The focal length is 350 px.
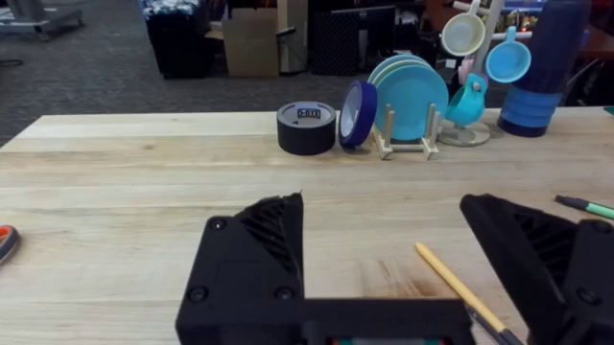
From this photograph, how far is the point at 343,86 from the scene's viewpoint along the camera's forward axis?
9.730ft

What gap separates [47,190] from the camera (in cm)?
48.0

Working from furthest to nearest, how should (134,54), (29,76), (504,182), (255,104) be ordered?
1. (134,54)
2. (29,76)
3. (255,104)
4. (504,182)

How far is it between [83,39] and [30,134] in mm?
4571

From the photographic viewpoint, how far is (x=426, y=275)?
0.355 meters

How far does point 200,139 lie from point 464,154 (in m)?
0.423

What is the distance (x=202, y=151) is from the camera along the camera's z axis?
1.813ft

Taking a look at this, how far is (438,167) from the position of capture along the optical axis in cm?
50.7

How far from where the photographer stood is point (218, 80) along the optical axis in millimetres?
3121

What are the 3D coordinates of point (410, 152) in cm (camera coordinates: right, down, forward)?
(16.4, -3.6, 54.0)

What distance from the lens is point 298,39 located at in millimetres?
3123

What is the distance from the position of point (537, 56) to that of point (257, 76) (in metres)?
2.882

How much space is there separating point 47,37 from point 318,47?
362.4 cm

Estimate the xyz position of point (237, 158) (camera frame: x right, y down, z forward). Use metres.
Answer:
(-0.103, -0.027, 0.536)

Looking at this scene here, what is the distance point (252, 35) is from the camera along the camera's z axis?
2.968 meters

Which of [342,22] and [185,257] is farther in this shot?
[342,22]

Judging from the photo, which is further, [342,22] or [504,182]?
[342,22]

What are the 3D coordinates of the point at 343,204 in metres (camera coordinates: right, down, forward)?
(0.051, 0.037, 0.447)

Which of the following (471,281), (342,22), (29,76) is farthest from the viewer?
(29,76)

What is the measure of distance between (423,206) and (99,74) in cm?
367.6

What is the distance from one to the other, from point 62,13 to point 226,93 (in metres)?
3.275

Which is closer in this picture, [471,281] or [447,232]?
[471,281]

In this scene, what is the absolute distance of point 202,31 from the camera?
10.037ft
